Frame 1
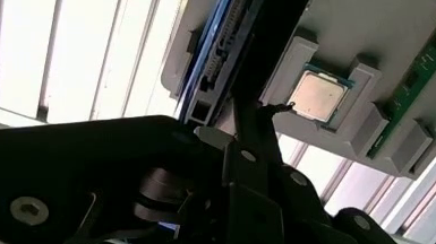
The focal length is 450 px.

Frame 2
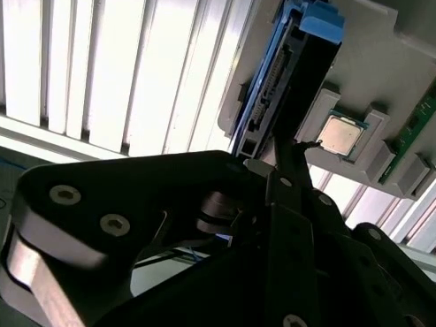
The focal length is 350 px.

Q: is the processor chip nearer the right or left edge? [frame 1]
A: right
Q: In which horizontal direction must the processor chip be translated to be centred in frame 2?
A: left
